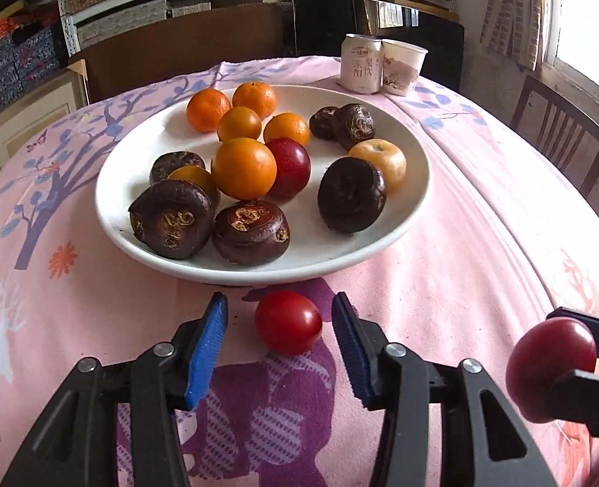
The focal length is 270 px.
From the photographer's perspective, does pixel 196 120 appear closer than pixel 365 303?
No

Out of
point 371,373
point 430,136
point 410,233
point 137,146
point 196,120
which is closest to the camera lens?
point 371,373

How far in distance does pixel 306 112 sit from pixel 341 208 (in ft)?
0.564

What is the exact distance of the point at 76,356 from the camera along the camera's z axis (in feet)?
0.340

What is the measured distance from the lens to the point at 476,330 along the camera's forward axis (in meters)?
0.127

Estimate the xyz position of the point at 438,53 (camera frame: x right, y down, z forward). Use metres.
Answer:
(0.800, -1.029, 1.052)

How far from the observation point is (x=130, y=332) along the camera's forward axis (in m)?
0.120

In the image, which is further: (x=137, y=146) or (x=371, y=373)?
(x=137, y=146)

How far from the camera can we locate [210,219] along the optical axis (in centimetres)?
12.4

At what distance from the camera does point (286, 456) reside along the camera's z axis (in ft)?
0.295

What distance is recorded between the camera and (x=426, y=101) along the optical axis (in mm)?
335

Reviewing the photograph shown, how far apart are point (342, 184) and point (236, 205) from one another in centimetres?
6.0

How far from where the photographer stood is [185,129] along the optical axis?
0.769 feet

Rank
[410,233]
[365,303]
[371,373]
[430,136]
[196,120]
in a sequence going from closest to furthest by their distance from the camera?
[371,373] → [365,303] → [410,233] → [196,120] → [430,136]

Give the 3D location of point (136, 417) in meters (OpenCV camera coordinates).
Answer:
(-0.038, 0.043, 0.045)

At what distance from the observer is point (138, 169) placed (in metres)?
0.189

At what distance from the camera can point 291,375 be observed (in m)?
0.115

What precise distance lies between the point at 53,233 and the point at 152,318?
14.5cm

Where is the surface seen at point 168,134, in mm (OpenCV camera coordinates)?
(-127, -107, 223)

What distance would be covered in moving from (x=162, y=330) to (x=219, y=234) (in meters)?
0.061

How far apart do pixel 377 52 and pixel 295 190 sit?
29.6cm

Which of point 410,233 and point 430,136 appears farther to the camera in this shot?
point 430,136
